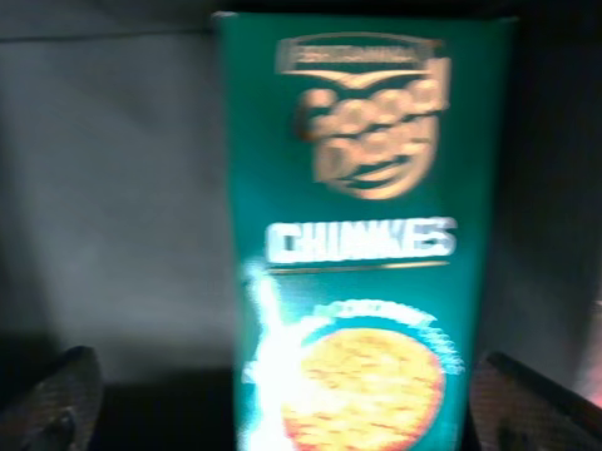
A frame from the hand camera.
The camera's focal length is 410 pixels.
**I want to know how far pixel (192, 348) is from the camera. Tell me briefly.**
Looks like 7 inches.

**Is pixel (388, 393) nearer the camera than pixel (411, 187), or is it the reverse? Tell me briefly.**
Pixel (411, 187).

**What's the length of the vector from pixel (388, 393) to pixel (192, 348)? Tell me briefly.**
approx 3 inches

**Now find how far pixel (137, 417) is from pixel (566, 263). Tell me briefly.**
Close to 7 inches.

